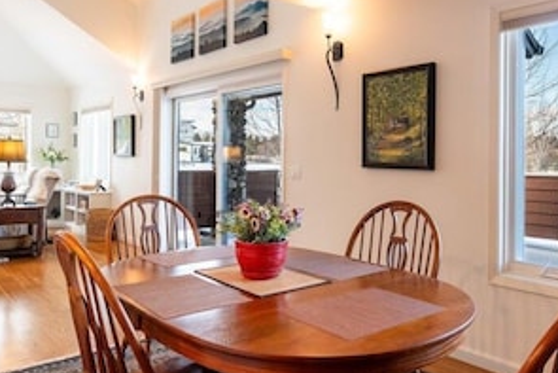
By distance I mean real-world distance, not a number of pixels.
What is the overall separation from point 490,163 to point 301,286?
4.68 ft

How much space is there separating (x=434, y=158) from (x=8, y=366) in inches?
105

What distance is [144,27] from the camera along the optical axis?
6.01 m

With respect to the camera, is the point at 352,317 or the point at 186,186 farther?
the point at 186,186

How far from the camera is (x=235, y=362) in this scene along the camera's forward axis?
130 cm

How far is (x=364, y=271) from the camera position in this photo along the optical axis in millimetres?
2125

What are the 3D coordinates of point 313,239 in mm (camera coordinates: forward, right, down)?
(3811, 259, 383)

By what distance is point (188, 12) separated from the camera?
17.0ft

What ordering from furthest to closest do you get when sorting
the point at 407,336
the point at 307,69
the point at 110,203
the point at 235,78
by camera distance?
the point at 110,203 > the point at 235,78 > the point at 307,69 > the point at 407,336

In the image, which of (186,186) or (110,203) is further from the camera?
(110,203)

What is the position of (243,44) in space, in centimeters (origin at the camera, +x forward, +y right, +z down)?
(441, -32, -127)

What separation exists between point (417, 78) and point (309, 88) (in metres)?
0.97

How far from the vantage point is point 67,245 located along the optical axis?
1.49 meters

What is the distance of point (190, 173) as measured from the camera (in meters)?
5.57

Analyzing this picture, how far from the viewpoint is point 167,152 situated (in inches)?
228

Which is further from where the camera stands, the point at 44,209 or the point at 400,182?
the point at 44,209

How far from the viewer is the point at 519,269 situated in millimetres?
2717

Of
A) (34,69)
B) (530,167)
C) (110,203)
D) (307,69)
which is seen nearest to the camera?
(530,167)

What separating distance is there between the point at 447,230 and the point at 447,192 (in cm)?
22

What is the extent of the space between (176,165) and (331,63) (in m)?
2.79

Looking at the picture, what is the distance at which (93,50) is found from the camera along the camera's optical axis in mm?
6363

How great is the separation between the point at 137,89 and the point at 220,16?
1.85 meters

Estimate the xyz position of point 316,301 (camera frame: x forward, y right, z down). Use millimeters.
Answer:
(1689, 127, 374)
